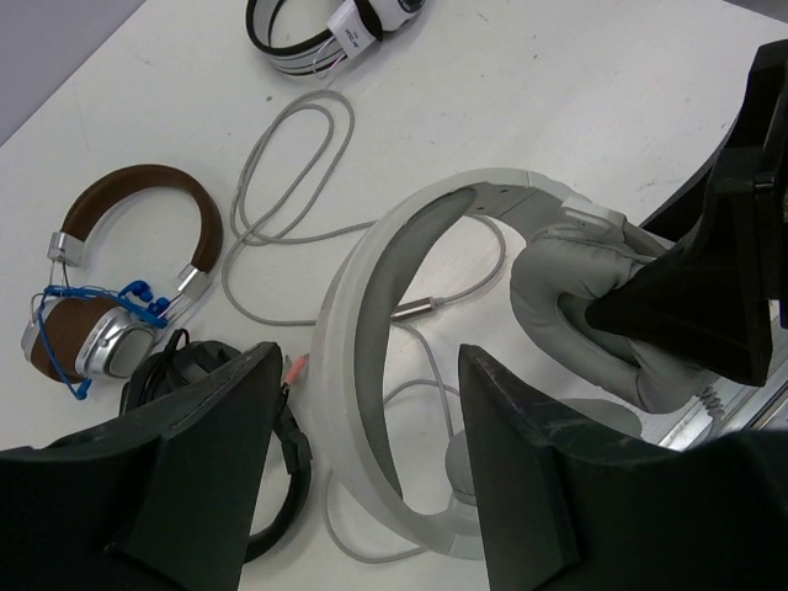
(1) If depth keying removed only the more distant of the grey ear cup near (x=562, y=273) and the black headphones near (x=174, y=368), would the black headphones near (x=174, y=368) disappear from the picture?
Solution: yes
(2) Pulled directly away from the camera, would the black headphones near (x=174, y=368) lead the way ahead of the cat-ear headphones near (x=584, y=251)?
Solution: yes
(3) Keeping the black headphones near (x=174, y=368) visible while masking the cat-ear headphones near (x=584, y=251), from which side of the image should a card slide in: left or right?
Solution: right
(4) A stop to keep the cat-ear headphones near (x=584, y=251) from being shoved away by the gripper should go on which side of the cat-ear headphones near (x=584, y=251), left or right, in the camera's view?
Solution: right
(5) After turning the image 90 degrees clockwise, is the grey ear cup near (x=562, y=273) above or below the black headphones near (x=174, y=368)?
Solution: below
